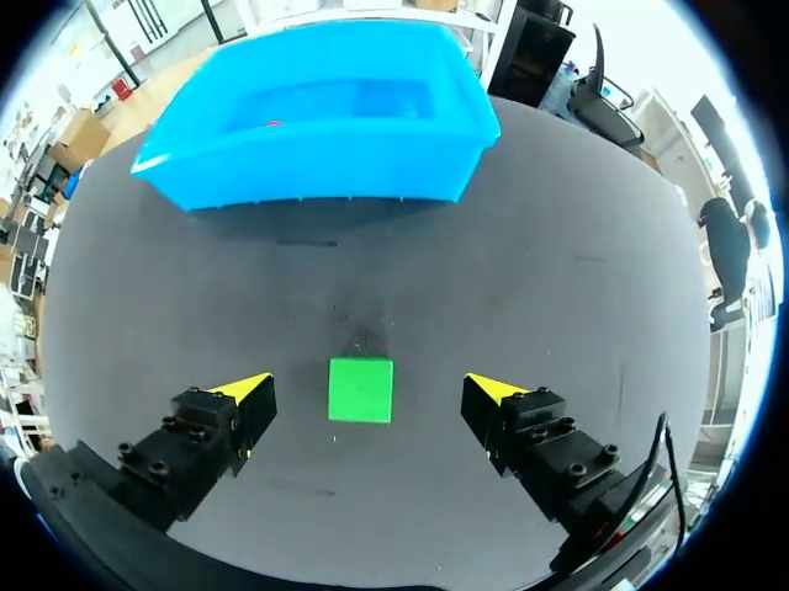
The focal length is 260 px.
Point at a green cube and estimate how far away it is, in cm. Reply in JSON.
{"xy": [363, 390], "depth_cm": 10.9}
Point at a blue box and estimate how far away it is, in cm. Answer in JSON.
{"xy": [308, 179], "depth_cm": 14.1}
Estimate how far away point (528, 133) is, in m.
0.183
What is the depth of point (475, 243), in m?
0.155
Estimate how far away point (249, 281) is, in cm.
14.9
